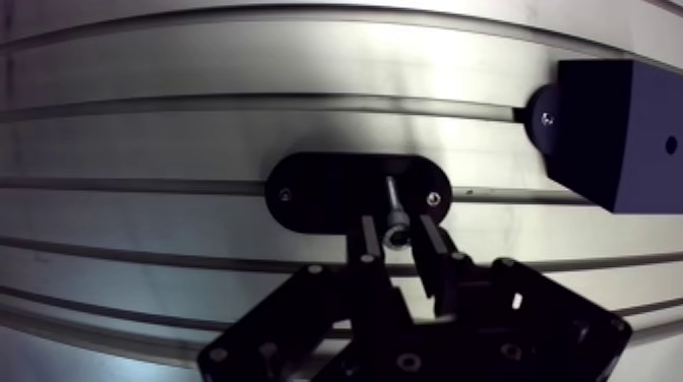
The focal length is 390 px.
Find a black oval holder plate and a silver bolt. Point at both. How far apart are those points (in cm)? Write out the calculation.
Black oval holder plate: at (325, 187), depth ≈ 20.8 cm
Silver bolt: at (432, 198), depth ≈ 21.2 cm
Gap across the image ≈ 6.0 cm
Depth gap = 21.2 - 20.8 = 0.4 cm
Straight-line distance = √(gap across the image² + depth gap²) = √(6.0² + 0.4²) = 6.0 cm
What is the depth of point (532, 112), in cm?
19.8
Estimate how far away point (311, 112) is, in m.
0.21
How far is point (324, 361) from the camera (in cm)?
25.6
